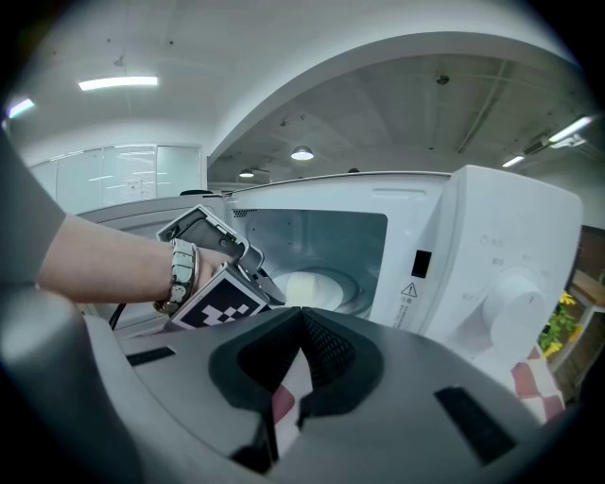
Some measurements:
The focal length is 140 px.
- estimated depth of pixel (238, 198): 0.247 m.
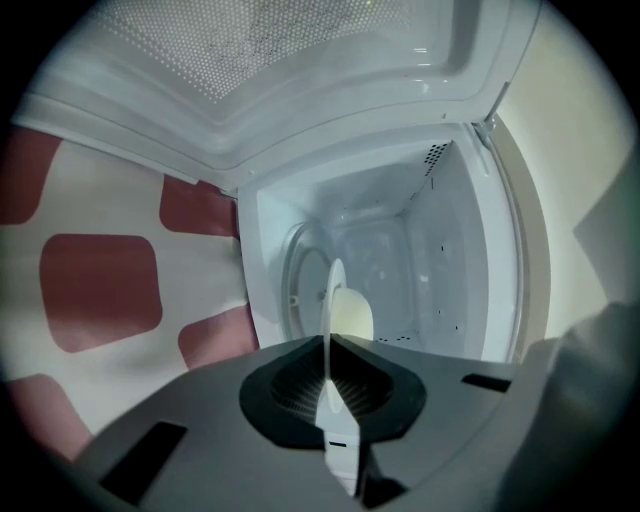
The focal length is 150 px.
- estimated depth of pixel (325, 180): 0.138 m.
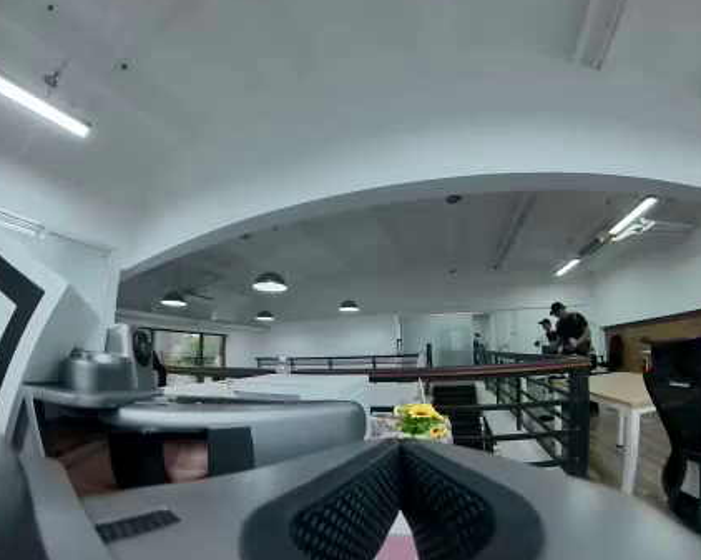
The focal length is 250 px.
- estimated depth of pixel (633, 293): 2.585 m.
